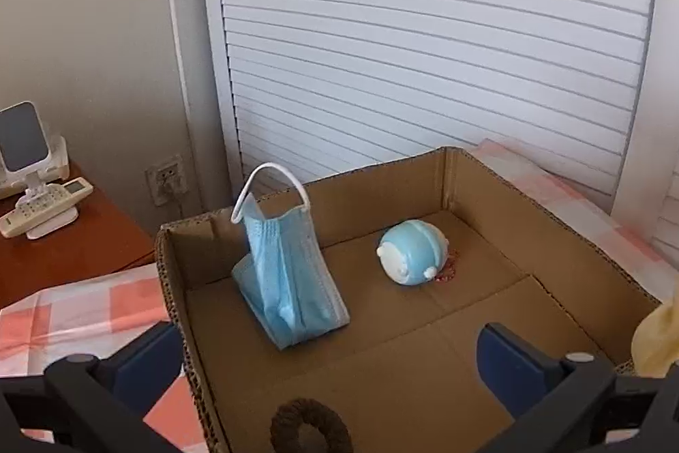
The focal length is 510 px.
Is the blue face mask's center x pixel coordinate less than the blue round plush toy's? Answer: yes
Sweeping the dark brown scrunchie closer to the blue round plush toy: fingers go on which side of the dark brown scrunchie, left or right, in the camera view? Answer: left
